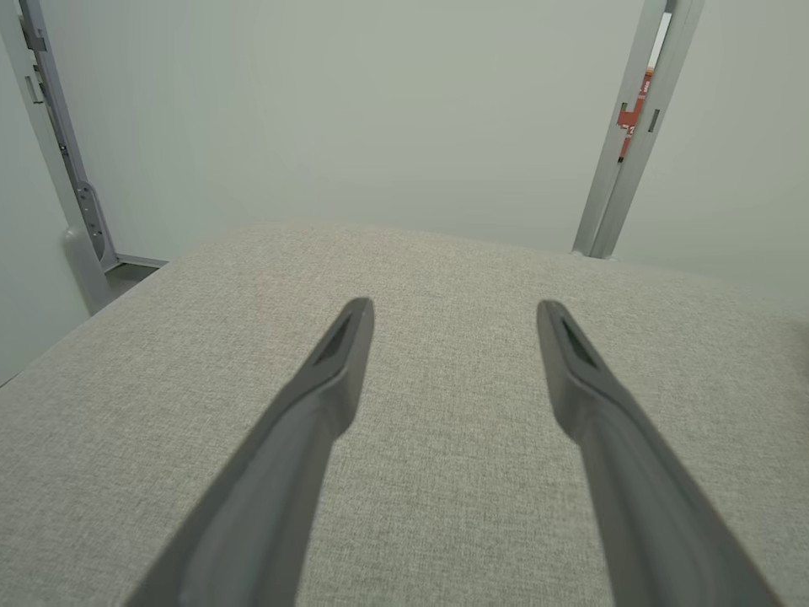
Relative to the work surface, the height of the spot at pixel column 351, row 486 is 0.000 m.
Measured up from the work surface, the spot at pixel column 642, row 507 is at 0.142 m.
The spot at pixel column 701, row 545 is 0.145 m above the work surface.
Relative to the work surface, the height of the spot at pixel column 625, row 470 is 0.142 m.
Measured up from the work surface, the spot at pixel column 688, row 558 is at 0.144 m.
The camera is 0.198 m above the work surface.
